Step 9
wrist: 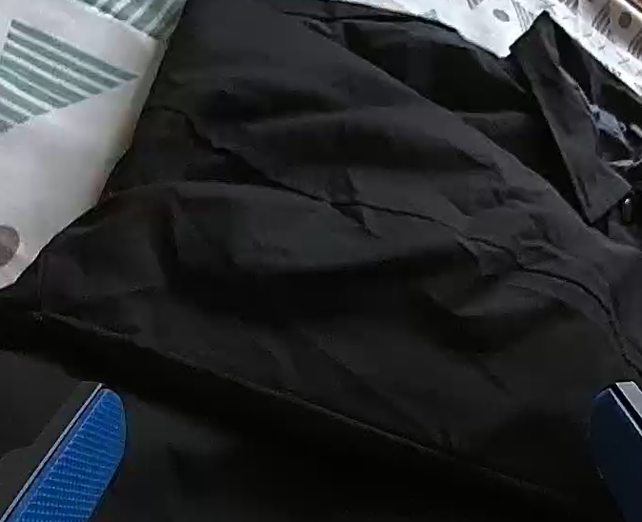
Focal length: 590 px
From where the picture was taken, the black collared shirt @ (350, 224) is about 19.3 centimetres away.
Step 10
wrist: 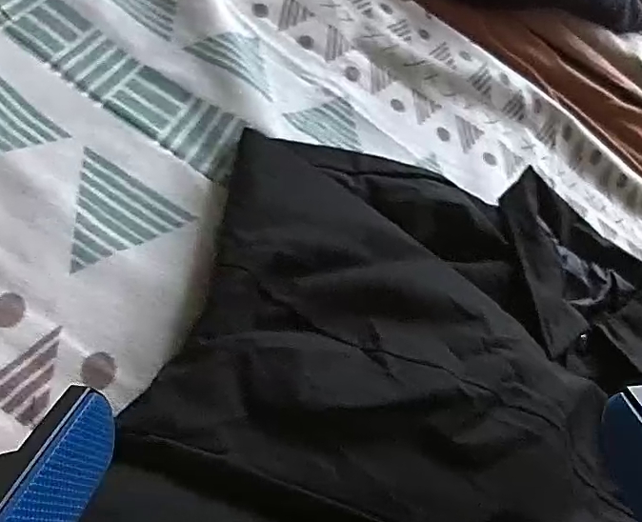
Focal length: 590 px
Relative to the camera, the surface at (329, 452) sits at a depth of 21.9 centimetres.
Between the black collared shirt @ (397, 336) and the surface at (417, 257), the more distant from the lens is the surface at (417, 257).
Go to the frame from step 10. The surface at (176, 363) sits 21.7 centimetres from the camera.
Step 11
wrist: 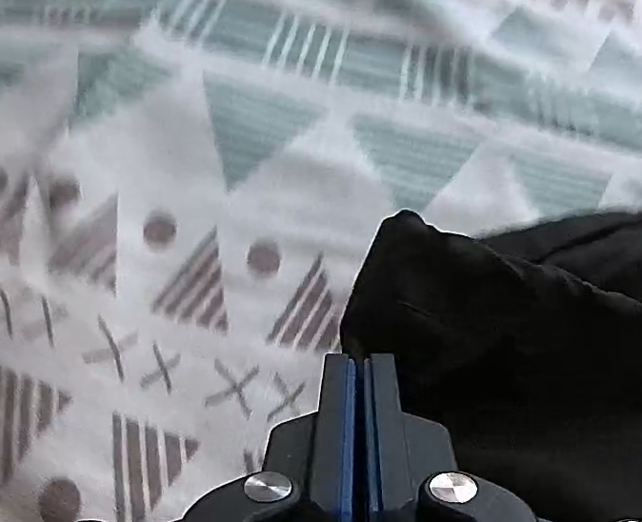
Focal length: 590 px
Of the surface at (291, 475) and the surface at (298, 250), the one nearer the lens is the surface at (291, 475).
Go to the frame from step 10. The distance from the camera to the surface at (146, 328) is 24.2 centimetres.
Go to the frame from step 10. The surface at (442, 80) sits 49.0 centimetres from the camera.
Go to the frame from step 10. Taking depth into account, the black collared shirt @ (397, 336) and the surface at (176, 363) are 10.6 centimetres apart.
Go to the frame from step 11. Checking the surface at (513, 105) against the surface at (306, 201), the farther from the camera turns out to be the surface at (513, 105).
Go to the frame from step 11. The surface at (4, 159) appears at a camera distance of 24.1 centimetres.
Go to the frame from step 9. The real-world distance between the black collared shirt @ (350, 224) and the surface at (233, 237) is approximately 4.0 centimetres.
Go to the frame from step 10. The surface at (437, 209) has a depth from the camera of 35.2 centimetres.
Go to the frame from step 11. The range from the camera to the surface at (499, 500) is 7.5 centimetres.
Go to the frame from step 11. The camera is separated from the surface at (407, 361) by 15.7 centimetres.
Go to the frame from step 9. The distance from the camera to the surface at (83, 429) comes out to 9.9 centimetres.
